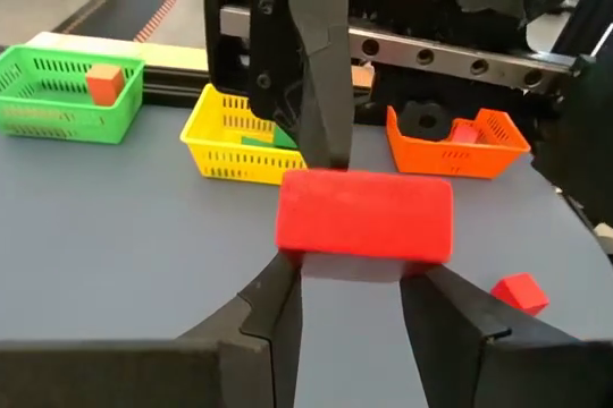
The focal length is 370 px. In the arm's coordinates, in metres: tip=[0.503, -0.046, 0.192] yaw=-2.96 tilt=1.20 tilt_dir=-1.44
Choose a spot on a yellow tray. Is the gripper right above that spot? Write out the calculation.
Yellow tray: pixel (249, 151)
Where the gripper would land: below the image
Error right in the image ≈ -0.063 m
Error up in the image ≈ 0.232 m
Image right, in the arm's axes = (cos(yaw), sin(yaw)) = (cos(-2.96), sin(-2.96)) = (-0.984, -0.181)
Image up, in the arm's axes = (-sin(yaw), cos(yaw)) = (0.181, -0.984)
Move = error right × image right + error up × image up = -0.063 × (-0.984, -0.181) + 0.232 × (0.181, -0.984) = (0.104, -0.217) m
New position = tip + move = (0.503, -0.046) + (0.104, -0.217) = (0.607, -0.263) m
Distance to move = √(0.104² + (-0.217)²) = 0.241 m
Lined up (within 0.02 m)? 0.241 ≥ 0.02, so no
